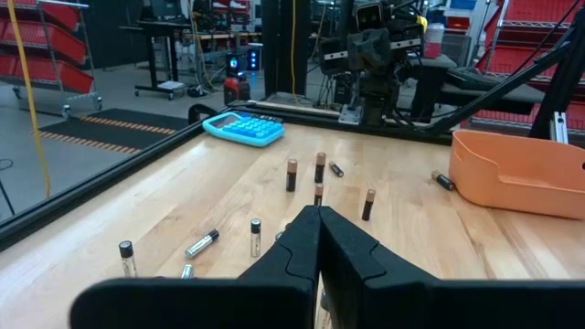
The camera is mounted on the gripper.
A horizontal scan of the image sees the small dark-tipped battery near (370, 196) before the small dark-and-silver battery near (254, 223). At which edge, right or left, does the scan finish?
left
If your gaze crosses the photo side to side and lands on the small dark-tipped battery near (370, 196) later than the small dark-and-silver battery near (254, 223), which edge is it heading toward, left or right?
right
